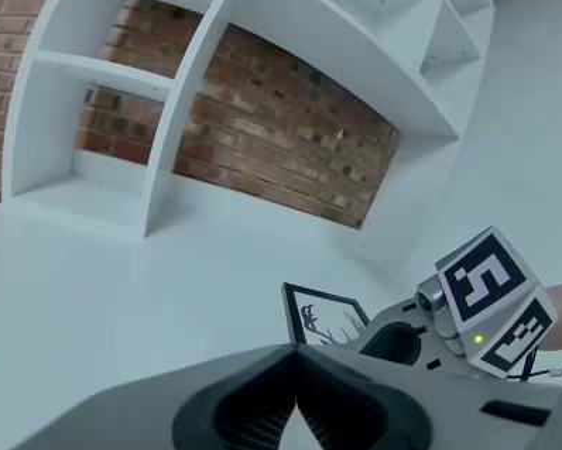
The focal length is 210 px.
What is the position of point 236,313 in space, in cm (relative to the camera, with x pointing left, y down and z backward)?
(5.8, 11.4, -25.9)

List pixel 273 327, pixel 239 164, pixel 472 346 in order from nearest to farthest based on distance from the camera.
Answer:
pixel 472 346
pixel 273 327
pixel 239 164

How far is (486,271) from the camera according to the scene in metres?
0.10

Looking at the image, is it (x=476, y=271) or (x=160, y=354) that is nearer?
(x=476, y=271)

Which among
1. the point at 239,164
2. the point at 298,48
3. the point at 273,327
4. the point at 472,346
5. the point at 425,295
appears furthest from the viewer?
the point at 239,164

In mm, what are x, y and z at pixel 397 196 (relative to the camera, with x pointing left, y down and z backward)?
(-414, -105, -695)

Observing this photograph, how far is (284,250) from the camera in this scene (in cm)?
53.1

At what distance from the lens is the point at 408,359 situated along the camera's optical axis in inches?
5.75

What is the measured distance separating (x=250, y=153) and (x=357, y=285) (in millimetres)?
498

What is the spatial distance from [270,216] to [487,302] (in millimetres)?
583

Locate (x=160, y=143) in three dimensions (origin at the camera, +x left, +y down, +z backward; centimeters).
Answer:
(18.4, -12.6, -29.6)

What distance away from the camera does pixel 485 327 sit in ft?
0.28

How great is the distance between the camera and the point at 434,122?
20.30 inches

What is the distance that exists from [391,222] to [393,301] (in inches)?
12.69

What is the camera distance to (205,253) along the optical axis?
376 mm

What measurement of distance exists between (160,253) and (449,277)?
37.5 cm

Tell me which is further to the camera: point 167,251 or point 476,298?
point 167,251

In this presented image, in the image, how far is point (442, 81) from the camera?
1.832 feet

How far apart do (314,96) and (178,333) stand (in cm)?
73.3

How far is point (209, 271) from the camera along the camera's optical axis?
326 millimetres

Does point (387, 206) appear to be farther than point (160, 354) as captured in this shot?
Yes

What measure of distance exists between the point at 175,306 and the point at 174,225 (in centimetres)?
24.6

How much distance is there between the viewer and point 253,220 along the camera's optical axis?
63.2 cm
